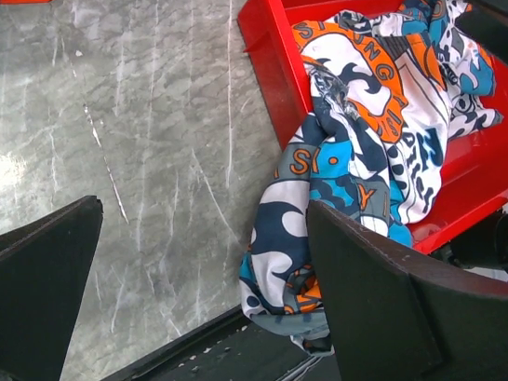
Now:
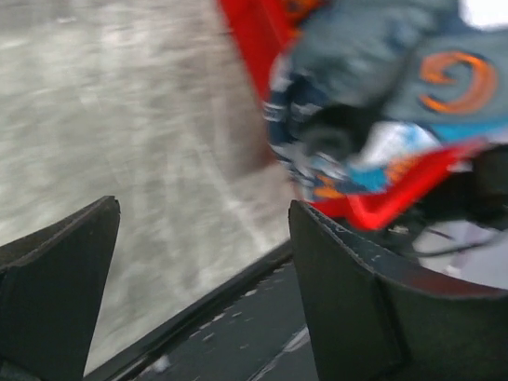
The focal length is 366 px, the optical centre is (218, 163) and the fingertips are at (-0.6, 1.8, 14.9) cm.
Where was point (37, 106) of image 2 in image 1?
[48, 142]
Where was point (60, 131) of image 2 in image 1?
[66, 166]
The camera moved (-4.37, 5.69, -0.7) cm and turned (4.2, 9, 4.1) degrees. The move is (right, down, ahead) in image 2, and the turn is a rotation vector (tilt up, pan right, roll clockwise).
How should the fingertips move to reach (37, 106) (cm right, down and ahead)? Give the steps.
In image 1: (48, 142)
Lens distortion: small
Corrected for the turn = (48, 142) rotated by (-4.2, -9, -4.1) degrees = (-28, 184)
Parallax in y = 184 - 106 = 78 px
Pixels from centre = 184 - 163 = 21 px
Depth = (focal length * move down - pixels from centre * move ahead) / parallax = (366 * 5.69 - 21 * (-0.7)) / 78 = (2082.54 - (-14.7)) / 78 = 2097.24 / 78 = 26.9 cm
Right of the camera = (x - centre x) * depth / focal length = (37 - 218) * 26.9 / 366 = -13.3 cm
Down from the camera = (y - centre y) * depth / focal length = (106 - 163) * 26.9 / 366 = -4.2 cm
Offset = (right, down, depth) - fingertips = (-13.3, -4.2, 26.9) - (-0.6, 1.8, 14.9) = (-12.7, -6.0, 12.0) cm
Is that point where the fingertips would close? no
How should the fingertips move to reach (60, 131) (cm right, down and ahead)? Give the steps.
In image 1: (66, 166)
Lens distortion: small
Corrected for the turn = (66, 166) rotated by (-4.2, -9, -4.1) degrees = (-6, 208)
Parallax in y = 208 - 131 = 77 px
Pixels from centre = 208 - 163 = 45 px
Depth = (focal length * move down - pixels from centre * move ahead) / parallax = (366 * 5.69 - 45 * (-0.7)) / 77 = (2082.54 - (-31.5)) / 77 = 2114.04 / 77 = 27.5 cm
Right of the camera = (x - centre x) * depth / focal length = (60 - 218) * 27.5 / 366 = -11.9 cm
Down from the camera = (y - centre y) * depth / focal length = (131 - 163) * 27.5 / 366 = -2.4 cm
Offset = (right, down, depth) - fingertips = (-11.9, -2.4, 27.5) - (-0.6, 1.8, 14.9) = (-11.3, -4.2, 12.6) cm
Is that point where the fingertips would close? no
